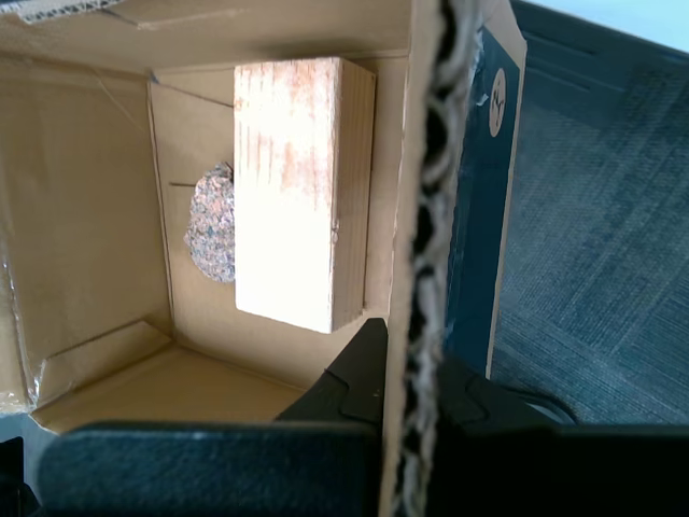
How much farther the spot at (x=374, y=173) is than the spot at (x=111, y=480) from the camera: 17.5 cm.
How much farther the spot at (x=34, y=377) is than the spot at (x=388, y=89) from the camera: 3.7 cm.
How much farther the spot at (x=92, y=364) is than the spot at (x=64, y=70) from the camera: 3.7 cm.
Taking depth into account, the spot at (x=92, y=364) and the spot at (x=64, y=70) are 17.3 cm apart.
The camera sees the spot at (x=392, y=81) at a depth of 19.7 cm.
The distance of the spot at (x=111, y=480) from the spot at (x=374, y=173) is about 18.9 cm.
